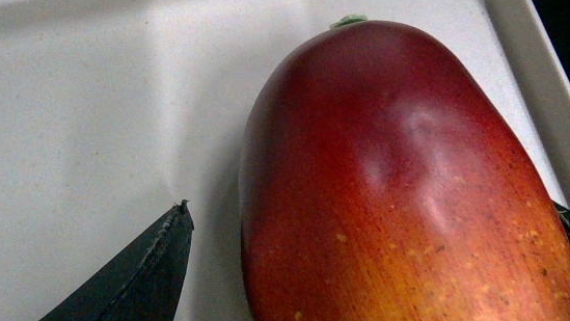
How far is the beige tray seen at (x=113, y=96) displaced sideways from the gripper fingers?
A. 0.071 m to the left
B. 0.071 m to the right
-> A.
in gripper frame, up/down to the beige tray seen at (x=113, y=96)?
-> 0.011 m up
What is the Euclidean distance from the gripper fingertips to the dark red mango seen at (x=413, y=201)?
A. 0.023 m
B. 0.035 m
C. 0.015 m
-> B.
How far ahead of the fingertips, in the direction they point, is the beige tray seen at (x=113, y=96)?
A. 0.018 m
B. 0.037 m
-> B.
